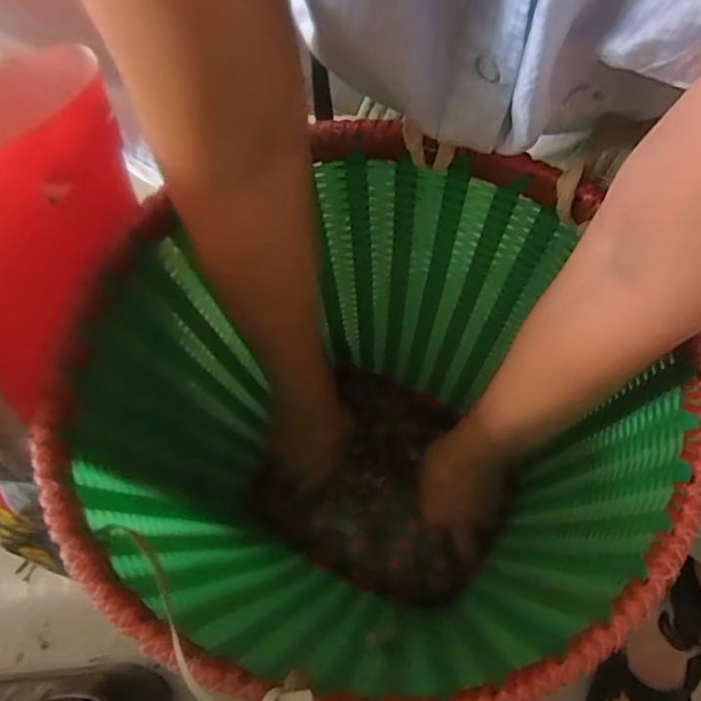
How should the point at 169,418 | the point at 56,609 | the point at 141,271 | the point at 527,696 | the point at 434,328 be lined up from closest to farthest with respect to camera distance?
1. the point at 527,696
2. the point at 141,271
3. the point at 169,418
4. the point at 434,328
5. the point at 56,609

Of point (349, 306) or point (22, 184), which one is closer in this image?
point (22, 184)

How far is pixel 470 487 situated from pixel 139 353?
26.1cm

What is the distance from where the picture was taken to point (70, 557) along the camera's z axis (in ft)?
0.886

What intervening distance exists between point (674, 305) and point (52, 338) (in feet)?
0.971

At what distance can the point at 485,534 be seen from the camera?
0.480m

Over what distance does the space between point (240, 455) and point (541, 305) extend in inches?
12.77

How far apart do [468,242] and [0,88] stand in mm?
272

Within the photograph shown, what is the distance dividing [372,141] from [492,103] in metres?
0.091

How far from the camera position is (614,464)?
13.81 inches

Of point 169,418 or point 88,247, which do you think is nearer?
point 88,247

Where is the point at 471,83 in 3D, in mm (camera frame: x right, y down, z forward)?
(55, -118, 268)

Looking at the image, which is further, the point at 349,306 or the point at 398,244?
the point at 349,306

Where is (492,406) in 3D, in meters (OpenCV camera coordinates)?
(0.088, 0.036, 0.343)

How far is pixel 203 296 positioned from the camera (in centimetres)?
40.5

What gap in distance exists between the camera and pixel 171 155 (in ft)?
0.820

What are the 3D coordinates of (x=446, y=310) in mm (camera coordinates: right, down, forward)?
(79, -31, 463)

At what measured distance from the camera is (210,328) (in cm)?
42.7

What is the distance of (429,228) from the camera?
0.401m

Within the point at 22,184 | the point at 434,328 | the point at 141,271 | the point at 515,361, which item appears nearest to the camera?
the point at 22,184

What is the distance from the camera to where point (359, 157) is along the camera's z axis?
0.363 metres

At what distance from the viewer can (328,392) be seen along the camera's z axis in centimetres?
43.0

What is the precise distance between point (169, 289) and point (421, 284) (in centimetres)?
18.6
